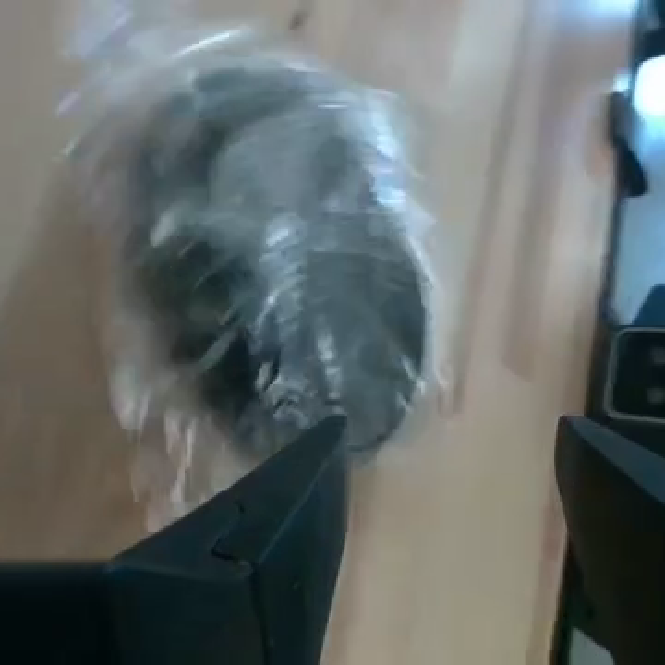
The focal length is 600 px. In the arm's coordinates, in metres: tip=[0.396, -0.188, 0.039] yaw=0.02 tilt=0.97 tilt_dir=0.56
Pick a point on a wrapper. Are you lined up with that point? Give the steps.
Wrapper: pixel (244, 172)
Where the gripper would land if lowered vertically: (283, 431)
Error right in the image ≈ -0.016 m
Error up in the image ≈ 0.057 m
Image right, in the arm's axes = (cos(yaw), sin(yaw)) = (cos(0.02), sin(0.02)) = (1.000, 0.020)
Image up, in the arm's axes = (-sin(yaw), cos(yaw)) = (-0.020, 1.000)
Move = error right × image right + error up × image up = -0.016 × (1.000, 0.020) + 0.057 × (-0.020, 1.000) = (-0.017, 0.057) m
New position = tip + move = (0.396, -0.188) + (-0.017, 0.057) = (0.379, -0.131) m
Distance to move = √((-0.017)² + 0.057²) = 0.059 m
Lined up (within 0.02 m)? 0.059 ≥ 0.02, so no
